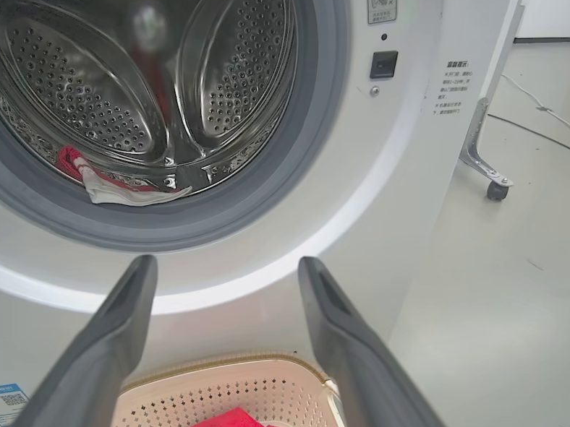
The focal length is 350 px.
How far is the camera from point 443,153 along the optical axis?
36.2 cm

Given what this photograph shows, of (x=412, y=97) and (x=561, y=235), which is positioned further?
(x=561, y=235)

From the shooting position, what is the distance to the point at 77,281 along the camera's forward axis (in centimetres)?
33.3

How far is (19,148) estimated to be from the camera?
296mm

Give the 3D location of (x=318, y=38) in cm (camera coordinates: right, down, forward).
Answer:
(2.4, -13.3, 27.9)

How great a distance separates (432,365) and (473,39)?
1.608ft

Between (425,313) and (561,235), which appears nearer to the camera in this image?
(425,313)

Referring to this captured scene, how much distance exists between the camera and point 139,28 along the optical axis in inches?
21.17

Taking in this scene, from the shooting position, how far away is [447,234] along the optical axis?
2.960 feet

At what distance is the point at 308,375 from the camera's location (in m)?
0.410

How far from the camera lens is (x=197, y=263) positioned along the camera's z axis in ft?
1.195

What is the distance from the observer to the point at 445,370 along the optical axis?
58.6cm

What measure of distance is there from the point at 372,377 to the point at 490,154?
1.446 m

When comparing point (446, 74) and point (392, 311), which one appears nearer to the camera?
point (446, 74)

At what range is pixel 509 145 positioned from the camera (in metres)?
1.387

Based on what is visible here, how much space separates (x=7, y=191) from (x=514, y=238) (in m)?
1.013

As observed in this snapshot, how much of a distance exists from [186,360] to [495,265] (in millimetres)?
703

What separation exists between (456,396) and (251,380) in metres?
0.330

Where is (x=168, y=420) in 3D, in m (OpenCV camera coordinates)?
(-0.147, 0.265, 0.415)

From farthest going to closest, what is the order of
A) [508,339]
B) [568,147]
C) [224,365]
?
[568,147], [508,339], [224,365]

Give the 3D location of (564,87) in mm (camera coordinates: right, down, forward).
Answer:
(1433, -648, 2006)

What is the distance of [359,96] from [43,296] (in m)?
0.354

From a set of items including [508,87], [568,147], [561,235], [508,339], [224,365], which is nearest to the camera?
[224,365]
